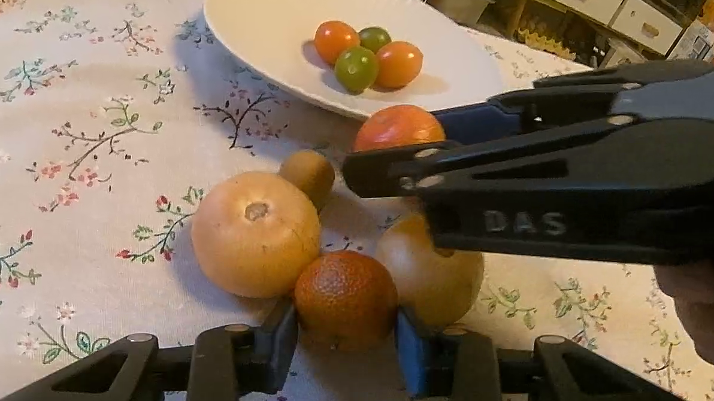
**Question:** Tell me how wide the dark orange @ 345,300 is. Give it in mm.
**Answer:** Probably around 35 mm.

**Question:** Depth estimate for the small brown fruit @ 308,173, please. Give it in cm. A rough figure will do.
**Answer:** The small brown fruit @ 308,173 sits about 21 cm away.

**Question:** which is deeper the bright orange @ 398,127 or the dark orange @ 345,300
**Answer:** Probably the bright orange.

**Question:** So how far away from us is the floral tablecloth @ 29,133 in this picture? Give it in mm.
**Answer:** 191 mm, roughly.

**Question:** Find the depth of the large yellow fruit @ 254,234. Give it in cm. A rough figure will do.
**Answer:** Roughly 16 cm from the viewpoint.

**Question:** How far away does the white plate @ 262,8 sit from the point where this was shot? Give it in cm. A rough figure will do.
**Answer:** Its depth is about 30 cm.

